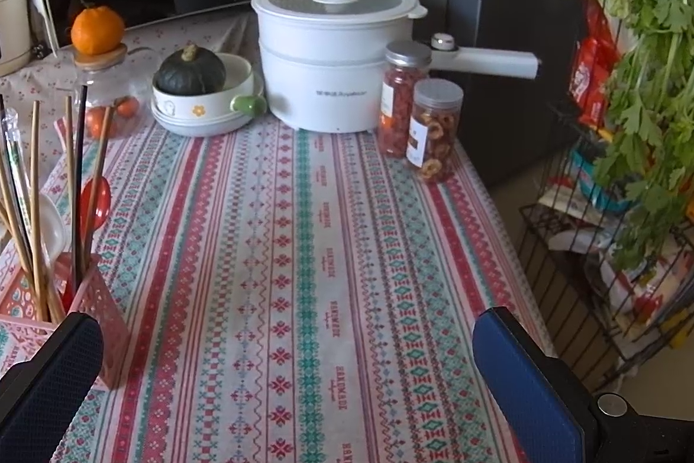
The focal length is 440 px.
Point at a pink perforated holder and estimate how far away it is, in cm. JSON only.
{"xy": [93, 298], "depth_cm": 31.5}
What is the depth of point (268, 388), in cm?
33.3
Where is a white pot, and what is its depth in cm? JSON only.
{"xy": [323, 42], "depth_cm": 53.5}
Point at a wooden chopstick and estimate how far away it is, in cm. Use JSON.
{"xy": [93, 199], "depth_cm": 30.5}
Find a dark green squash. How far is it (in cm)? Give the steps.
Pixel: (192, 71)
Opposite edges: (158, 69), (225, 69)
Apparent size = 225 - 158 = 67 px
Real size: about 10.1 cm
Depth = focal length * real size / apparent size = 440 * 10.1 / 67 = 66.3 cm
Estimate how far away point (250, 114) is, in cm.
59.1
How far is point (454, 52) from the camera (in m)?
0.61
